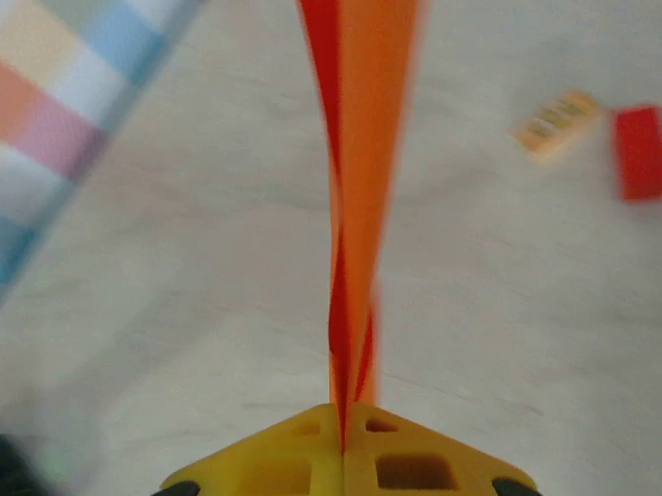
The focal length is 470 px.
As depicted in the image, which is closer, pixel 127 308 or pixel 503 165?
pixel 503 165

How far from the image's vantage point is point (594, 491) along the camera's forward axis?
0.273m

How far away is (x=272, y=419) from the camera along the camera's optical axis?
14.98 inches

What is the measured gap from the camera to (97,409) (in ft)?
1.530

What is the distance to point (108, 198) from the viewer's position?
600mm

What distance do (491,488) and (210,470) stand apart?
0.039m

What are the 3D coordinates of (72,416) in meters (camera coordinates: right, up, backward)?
(-0.264, -0.172, -0.477)

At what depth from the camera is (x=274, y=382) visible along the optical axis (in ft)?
1.289

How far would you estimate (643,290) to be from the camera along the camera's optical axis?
0.993ft

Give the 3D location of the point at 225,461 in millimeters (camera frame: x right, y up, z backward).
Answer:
(-16, -32, -69)

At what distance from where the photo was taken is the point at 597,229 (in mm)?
330

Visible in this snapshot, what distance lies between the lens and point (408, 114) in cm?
44.4

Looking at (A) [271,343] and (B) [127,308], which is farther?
(B) [127,308]

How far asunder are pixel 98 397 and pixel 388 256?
326 millimetres

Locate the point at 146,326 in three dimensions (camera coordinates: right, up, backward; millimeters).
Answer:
(-189, -81, -482)

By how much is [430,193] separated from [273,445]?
13.71 inches

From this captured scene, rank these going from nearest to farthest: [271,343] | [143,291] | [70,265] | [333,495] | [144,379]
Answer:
[333,495]
[271,343]
[144,379]
[143,291]
[70,265]

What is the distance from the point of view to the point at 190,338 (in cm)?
45.1

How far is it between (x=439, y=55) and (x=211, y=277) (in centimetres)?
31.2

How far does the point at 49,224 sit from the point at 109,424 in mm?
350

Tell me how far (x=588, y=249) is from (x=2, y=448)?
23.46 inches

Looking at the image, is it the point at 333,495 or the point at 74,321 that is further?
the point at 74,321

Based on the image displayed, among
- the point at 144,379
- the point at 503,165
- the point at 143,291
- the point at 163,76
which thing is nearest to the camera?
the point at 503,165
